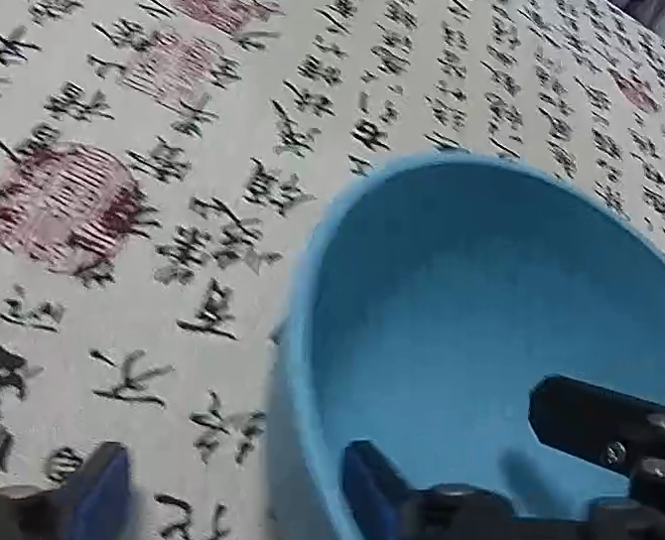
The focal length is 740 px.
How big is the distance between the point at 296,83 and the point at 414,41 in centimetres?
10.2

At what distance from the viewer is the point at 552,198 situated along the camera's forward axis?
0.672 feet

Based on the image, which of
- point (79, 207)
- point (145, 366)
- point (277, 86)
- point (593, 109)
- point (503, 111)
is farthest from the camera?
point (593, 109)

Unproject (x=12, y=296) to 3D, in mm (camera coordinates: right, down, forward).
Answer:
(-89, 7, 194)

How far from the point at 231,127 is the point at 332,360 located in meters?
0.13

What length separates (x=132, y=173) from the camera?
242 mm

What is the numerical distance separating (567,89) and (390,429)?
1.046ft

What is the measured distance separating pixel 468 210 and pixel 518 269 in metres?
0.03

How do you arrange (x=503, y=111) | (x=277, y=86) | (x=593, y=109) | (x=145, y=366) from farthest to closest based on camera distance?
(x=593, y=109) > (x=503, y=111) > (x=277, y=86) > (x=145, y=366)

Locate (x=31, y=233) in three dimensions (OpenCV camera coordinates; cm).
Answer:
(-9.0, -1.1, 21.0)

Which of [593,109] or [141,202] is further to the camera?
[593,109]

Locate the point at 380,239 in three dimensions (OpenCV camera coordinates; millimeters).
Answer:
(12, -7, 182)

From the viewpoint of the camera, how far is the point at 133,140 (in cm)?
25.1

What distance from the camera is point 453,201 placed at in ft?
0.64

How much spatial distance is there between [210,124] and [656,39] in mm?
504

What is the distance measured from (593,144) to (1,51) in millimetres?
315

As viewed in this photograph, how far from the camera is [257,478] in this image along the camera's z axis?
195 millimetres

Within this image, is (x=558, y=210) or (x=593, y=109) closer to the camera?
(x=558, y=210)

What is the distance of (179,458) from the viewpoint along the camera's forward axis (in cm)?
18.9

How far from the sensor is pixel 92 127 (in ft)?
0.81

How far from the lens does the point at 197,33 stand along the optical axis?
307mm

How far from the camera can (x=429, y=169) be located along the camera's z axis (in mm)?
183

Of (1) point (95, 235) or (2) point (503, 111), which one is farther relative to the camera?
(2) point (503, 111)
